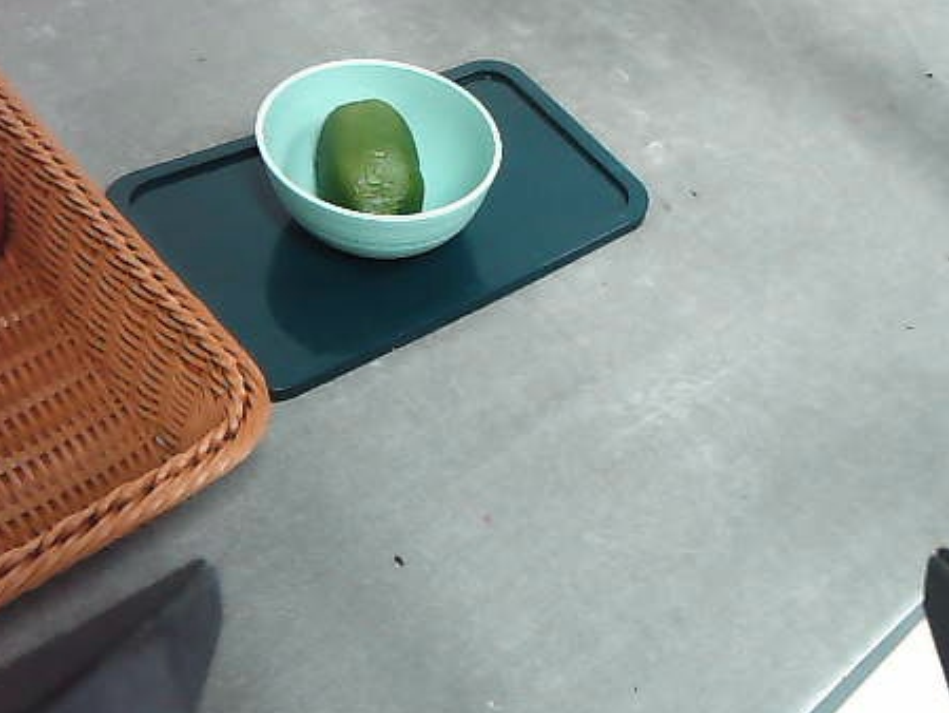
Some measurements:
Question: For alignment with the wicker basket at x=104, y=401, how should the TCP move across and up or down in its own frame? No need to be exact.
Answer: 205mm left, then 95mm down

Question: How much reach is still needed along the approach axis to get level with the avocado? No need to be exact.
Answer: about 378mm

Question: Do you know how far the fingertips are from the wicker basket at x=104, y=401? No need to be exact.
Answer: about 357mm

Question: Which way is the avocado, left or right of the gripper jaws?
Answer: left

